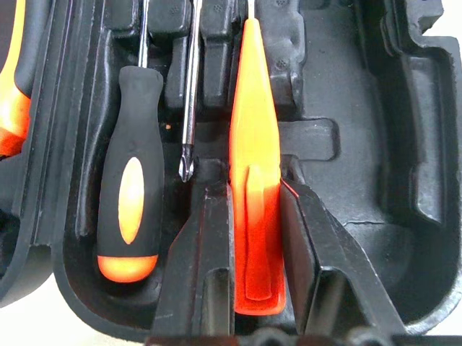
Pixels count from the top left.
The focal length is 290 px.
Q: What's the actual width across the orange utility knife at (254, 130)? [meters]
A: 0.016 meters
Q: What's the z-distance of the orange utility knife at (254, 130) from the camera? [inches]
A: 3.7 inches
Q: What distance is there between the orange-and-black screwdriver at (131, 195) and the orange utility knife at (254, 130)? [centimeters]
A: 4.9 centimeters
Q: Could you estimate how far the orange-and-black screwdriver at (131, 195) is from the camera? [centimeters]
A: 10.0 centimeters
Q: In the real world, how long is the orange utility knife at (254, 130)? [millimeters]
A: 106 millimeters
